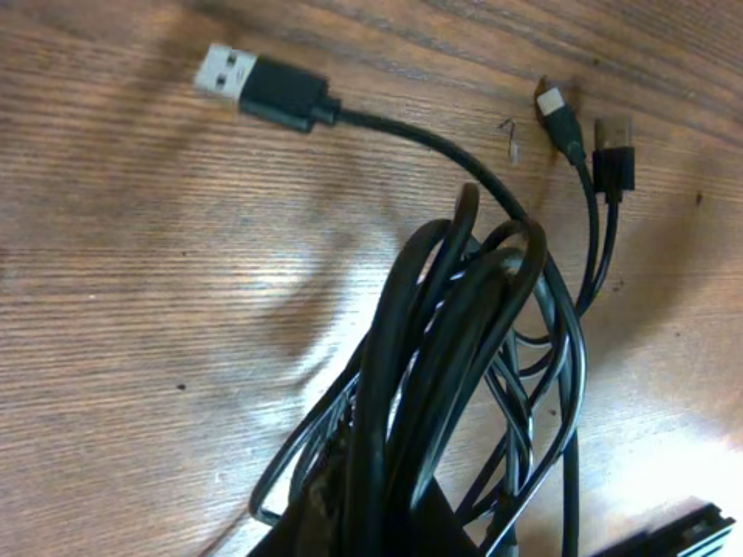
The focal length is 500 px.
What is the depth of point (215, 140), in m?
0.136
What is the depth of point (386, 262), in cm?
17.9
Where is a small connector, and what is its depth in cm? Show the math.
Location: (279, 92)
Edge pixels: (202, 66), (337, 111)
Size in the image = sqrt((337 - 202)^2 + (111 - 66)^2) = 142 px
True size ≈ 3.6 cm
Distance = focal length * true size / size in the image = 500 * 3.6 / 142 = 12.7 cm
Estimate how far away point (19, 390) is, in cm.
13.6
